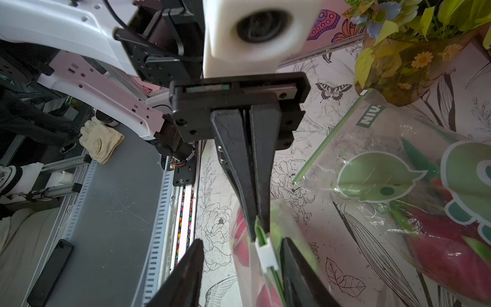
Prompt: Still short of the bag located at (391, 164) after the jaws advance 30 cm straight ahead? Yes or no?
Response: No

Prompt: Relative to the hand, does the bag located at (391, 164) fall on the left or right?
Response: Right

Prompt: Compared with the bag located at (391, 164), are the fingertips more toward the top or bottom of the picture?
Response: Bottom

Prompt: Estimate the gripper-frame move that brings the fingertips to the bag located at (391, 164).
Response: Right: 25.3 cm, then down: 6.2 cm, then forward: 19.1 cm

